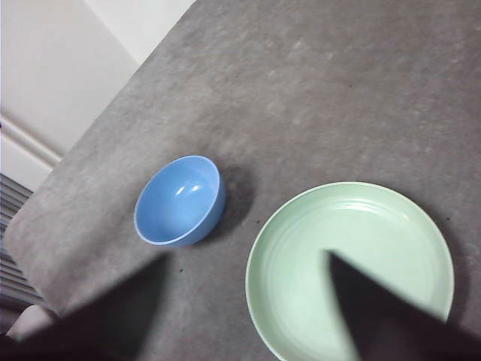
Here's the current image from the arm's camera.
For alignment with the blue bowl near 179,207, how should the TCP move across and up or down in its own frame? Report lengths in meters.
The sideways and vertical offset from the gripper's axis to the blue bowl near 179,207 is 0.101 meters to the left and 0.150 meters down.
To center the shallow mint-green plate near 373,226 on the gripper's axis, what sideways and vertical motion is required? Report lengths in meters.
Move the gripper 0.135 meters to the right and 0.105 meters down.
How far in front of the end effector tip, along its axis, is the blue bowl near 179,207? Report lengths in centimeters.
About 35.3 centimeters, forward only.
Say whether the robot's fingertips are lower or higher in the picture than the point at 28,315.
In the picture, the robot's fingertips appear higher than the point at 28,315.
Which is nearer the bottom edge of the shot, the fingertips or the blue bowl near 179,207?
The fingertips are closer to the bottom edge than the blue bowl near 179,207.
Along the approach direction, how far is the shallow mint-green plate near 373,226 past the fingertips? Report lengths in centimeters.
About 21.5 centimeters.
